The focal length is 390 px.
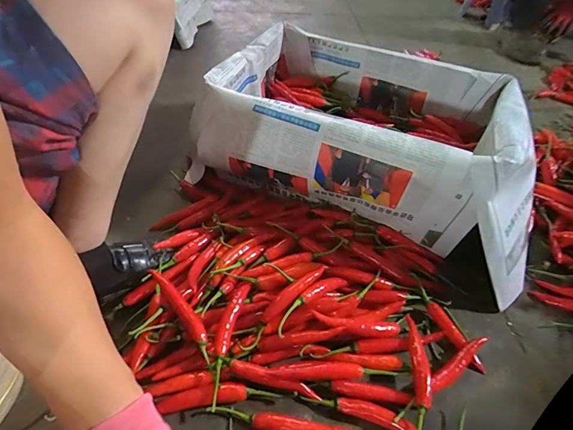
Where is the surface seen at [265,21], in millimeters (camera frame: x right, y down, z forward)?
(-80, -747, 1491)

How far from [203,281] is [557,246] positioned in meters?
0.602

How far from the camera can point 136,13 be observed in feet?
1.112

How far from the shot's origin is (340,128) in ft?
1.764

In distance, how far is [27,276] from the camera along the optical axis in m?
0.291

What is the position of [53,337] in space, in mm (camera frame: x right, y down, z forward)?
(-179, 94, 298)

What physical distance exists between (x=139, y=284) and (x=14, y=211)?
28.4 centimetres

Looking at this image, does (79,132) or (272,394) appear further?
(272,394)

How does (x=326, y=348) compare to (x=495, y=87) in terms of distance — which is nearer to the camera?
(x=326, y=348)

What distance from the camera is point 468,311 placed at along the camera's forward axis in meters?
0.597

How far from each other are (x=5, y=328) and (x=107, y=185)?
0.177 meters

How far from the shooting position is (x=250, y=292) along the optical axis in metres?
0.542

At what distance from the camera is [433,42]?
1.406 m

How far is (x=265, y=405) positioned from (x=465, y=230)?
0.369 metres

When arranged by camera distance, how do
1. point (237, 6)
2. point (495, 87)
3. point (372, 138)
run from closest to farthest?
point (372, 138), point (495, 87), point (237, 6)

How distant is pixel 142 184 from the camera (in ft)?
2.562

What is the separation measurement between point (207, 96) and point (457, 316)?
51.8 centimetres

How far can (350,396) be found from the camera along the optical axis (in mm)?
480

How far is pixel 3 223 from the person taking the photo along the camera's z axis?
285mm

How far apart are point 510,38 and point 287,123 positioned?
112.4 centimetres

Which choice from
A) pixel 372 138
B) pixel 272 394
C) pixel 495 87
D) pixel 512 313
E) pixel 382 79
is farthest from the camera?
pixel 382 79

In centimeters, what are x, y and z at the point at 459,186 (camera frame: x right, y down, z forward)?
(22.7, -3.7, 50.8)
